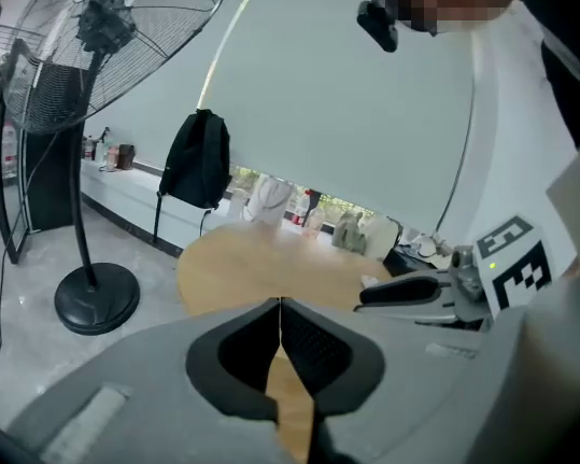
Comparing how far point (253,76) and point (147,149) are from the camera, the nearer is point (253,76).
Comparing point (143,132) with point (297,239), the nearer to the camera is point (297,239).
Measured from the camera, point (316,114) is 74.0 cm away.
